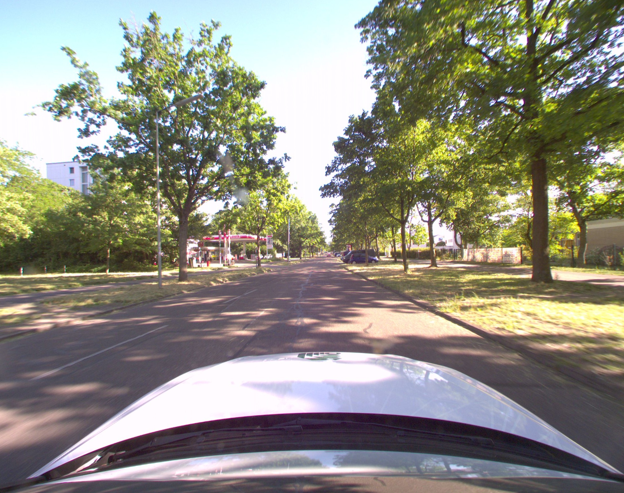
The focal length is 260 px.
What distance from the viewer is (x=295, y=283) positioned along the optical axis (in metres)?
13.6

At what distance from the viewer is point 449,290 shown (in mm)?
9429

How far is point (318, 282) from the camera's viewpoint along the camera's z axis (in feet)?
46.3

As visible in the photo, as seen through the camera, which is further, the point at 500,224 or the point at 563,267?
the point at 500,224

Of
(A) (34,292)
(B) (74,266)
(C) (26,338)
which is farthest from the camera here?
(B) (74,266)

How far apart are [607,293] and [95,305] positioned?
17090 millimetres

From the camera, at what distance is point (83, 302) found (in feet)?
32.5

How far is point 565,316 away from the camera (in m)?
5.36

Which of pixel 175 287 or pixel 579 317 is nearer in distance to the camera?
pixel 579 317

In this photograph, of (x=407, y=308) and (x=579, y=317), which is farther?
(x=407, y=308)

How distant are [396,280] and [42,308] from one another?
14.0 m

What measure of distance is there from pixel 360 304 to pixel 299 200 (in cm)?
4168

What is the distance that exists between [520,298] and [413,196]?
9739 mm

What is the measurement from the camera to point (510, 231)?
21981 millimetres

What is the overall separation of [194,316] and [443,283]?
9.73 meters

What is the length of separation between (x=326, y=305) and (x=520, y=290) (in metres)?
7.01

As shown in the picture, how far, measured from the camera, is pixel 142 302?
1021cm

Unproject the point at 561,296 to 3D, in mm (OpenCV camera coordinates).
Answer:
(7746, 1542, 8057)

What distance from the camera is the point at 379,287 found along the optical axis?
11.8 metres

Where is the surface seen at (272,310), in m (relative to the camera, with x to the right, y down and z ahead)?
(-1.06, 1.72, 7.12)

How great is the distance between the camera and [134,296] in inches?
427

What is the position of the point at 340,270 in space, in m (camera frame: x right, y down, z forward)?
(2.77, 2.23, 25.14)

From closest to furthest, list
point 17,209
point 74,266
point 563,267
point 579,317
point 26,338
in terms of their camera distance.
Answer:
point 579,317 < point 26,338 < point 563,267 < point 17,209 < point 74,266
